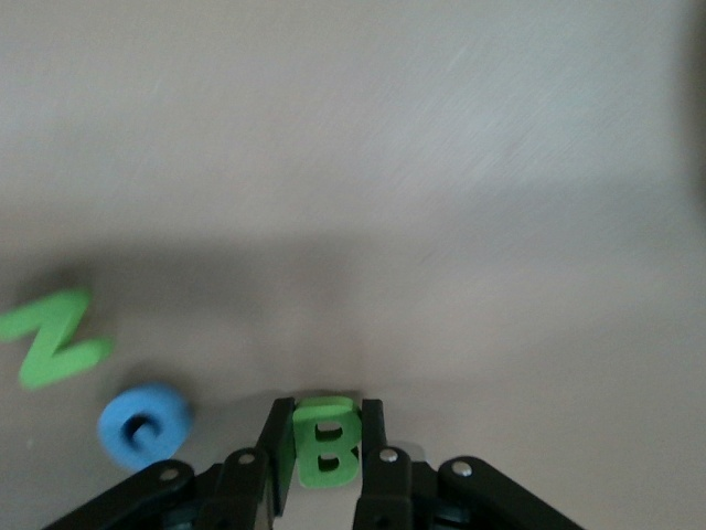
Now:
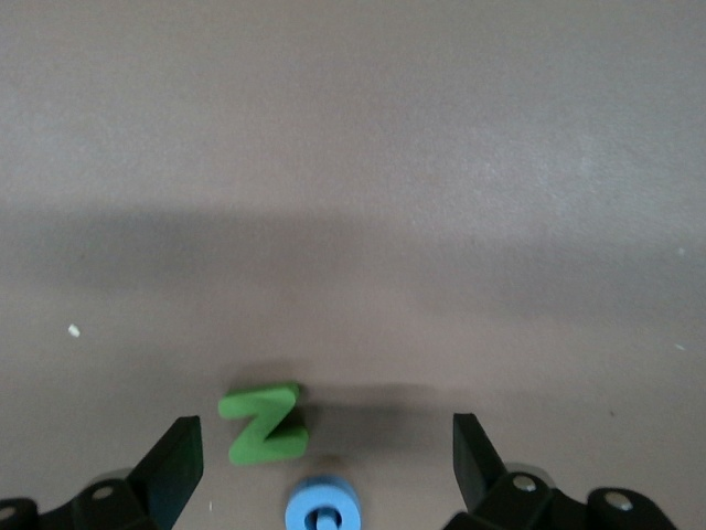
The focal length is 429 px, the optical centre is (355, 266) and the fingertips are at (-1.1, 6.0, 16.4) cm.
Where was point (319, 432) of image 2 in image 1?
[123, 337]
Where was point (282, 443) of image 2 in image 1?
[74, 354]
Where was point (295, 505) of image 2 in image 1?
[108, 417]
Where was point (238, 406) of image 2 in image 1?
[18, 324]
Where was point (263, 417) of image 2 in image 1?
[46, 330]
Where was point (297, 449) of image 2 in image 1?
[91, 358]
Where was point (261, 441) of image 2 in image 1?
[51, 356]
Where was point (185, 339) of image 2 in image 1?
out of view
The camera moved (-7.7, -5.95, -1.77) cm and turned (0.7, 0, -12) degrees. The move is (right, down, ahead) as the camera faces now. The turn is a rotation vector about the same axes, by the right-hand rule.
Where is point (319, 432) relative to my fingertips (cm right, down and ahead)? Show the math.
In image 1: (123, 337)
Lens distortion: small
Without the rotation = (123, 337) rotated by (-0.7, 0, 12) degrees = (112, 292)
Shift in x = 112 - 319 = -207 px
Pixels from centre = 112 - 355 = -243 px
Depth = (focal length * move right - pixels from centre * move ahead) / shift = (429 * (-7.7) - (-243) * (-1.77)) / (-207) = (-3303.3 - 430.11) / (-207) = -3733.41 / (-207) = 18.0 cm
Right of the camera = (x - centre x) * depth / focal length = (319 - 355) * 18.0 / 429 = -1.5 cm
Down from the camera = (y - centre y) * depth / focal length = (432 - 266) * 18.0 / 429 = 7.0 cm
From the fingertips = (right, down, depth) - fingertips = (-1.5, 7.0, 18.0) - (-1.1, 6.0, 16.4) = (-0.4, 1.0, 1.6) cm
Is that point where the fingertips would close? maybe
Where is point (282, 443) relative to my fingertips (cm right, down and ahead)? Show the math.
In image 1: (74, 354)
Lens distortion: small
Without the rotation = (74, 354) rotated by (-0.7, 0, 12) degrees = (61, 299)
Shift in x = 61 - 282 = -221 px
Pixels from centre = 61 - 355 = -294 px
Depth = (focal length * move right - pixels from centre * move ahead) / shift = (429 * (-7.7) - (-294) * (-1.77)) / (-221) = (-3303.3 - 520.38) / (-221) = -3823.68 / (-221) = 17.3 cm
Right of the camera = (x - centre x) * depth / focal length = (282 - 355) * 17.3 / 429 = -2.9 cm
Down from the camera = (y - centre y) * depth / focal length = (443 - 266) * 17.3 / 429 = 7.1 cm
From the fingertips = (right, down, depth) - fingertips = (-2.9, 7.1, 17.3) - (-1.1, 6.0, 16.4) = (-1.8, 1.1, 0.9) cm
Is that point where the fingertips would close? maybe
